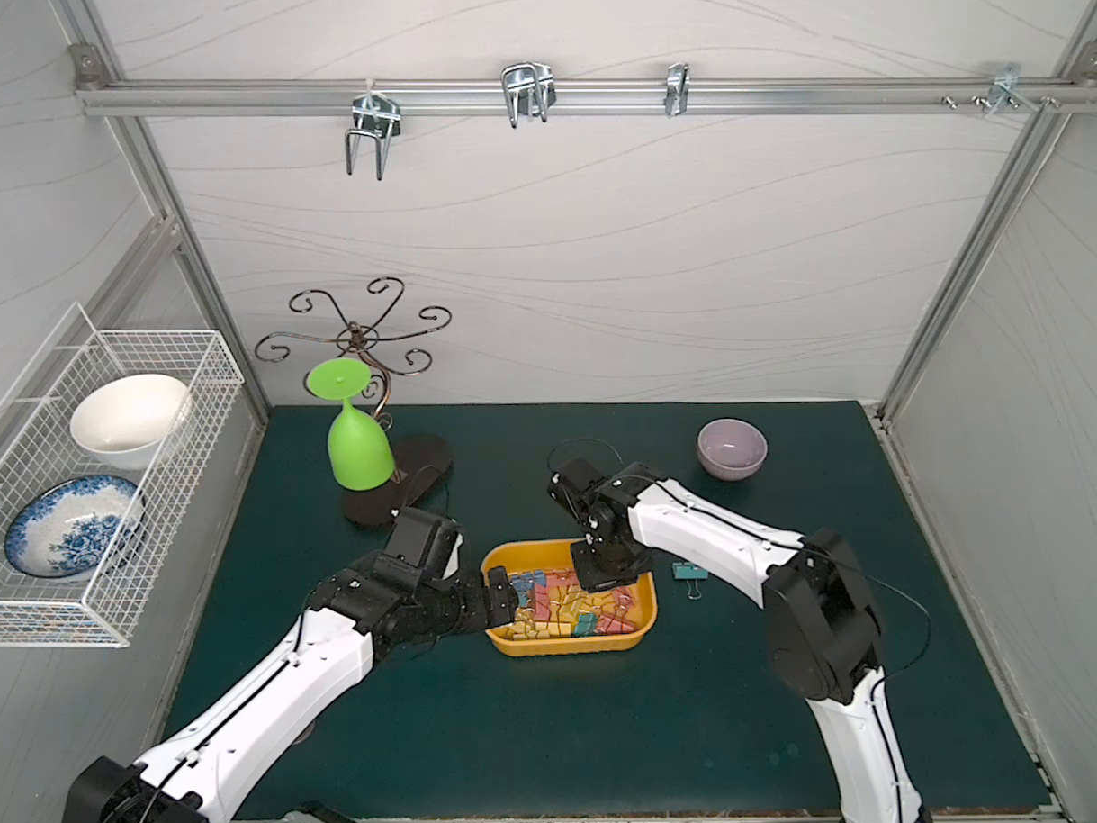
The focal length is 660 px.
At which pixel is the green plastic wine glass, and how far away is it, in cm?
(362, 456), 87.0 cm
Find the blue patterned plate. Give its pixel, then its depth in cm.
(66, 526), 65.9 cm
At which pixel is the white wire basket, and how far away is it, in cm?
(73, 501), 66.3 cm
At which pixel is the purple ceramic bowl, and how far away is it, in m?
(731, 448), 1.147 m
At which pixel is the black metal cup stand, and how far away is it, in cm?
(420, 462), 113.9 cm
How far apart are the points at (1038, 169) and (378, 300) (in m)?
0.931
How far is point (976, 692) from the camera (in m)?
0.915
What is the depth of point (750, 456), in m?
1.120
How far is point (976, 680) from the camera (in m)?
0.924
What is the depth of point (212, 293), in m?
1.036
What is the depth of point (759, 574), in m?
0.575
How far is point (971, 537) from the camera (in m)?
1.064
